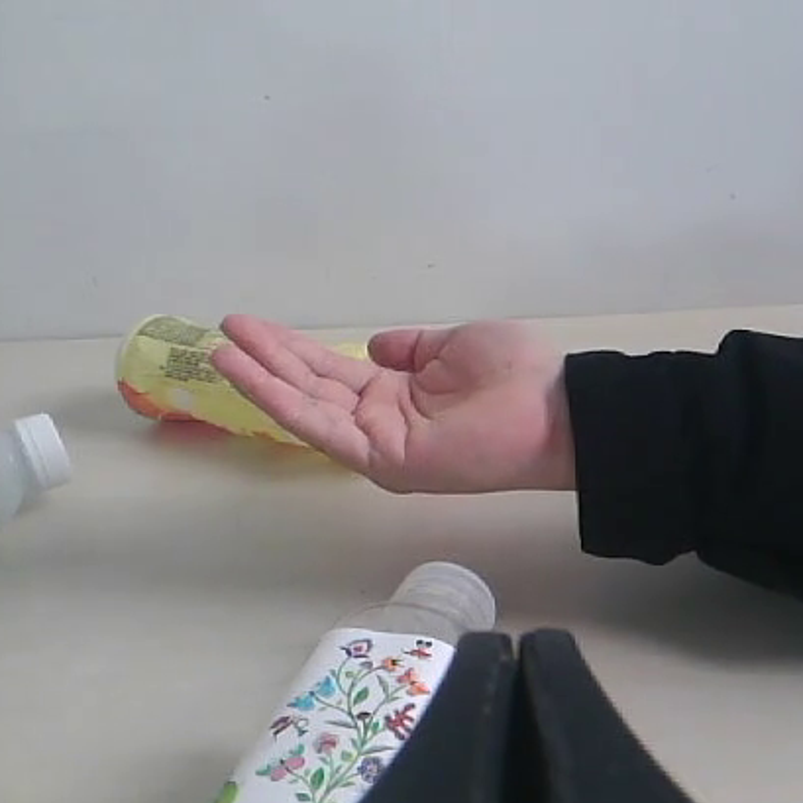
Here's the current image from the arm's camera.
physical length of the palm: 12 centimeters
